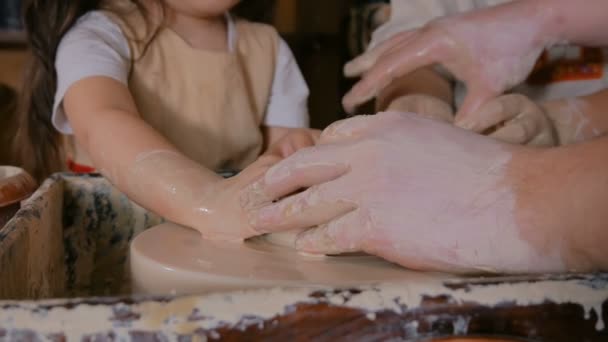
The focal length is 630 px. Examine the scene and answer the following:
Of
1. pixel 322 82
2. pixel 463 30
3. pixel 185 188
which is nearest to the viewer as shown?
pixel 185 188

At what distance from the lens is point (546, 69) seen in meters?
1.17

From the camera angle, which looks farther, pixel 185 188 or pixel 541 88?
pixel 541 88

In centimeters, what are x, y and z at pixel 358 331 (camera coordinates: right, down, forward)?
(4, 11, 42)

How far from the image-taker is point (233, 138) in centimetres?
125

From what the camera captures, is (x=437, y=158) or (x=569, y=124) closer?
(x=437, y=158)

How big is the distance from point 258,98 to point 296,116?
94 mm

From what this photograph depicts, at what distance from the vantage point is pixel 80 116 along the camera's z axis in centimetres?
90

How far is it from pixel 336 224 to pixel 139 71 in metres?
0.68

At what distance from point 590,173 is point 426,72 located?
0.68 meters

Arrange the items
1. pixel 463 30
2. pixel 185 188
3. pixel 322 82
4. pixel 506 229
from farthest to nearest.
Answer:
pixel 322 82 → pixel 463 30 → pixel 185 188 → pixel 506 229

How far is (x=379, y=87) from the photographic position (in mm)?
881

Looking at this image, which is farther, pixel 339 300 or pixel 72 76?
pixel 72 76

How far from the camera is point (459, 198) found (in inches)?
21.3

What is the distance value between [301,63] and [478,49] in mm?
2214

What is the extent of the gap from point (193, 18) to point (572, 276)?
0.94m

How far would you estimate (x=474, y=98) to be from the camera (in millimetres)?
907

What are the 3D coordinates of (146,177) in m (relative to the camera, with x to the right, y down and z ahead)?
(-0.19, 0.01, 0.74)

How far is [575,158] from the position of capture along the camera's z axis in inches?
20.5

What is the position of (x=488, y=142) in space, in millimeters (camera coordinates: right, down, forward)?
(168, -26, 575)

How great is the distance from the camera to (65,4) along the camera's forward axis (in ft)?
3.66

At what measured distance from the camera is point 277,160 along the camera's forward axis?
2.39 feet

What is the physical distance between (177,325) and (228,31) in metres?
0.96
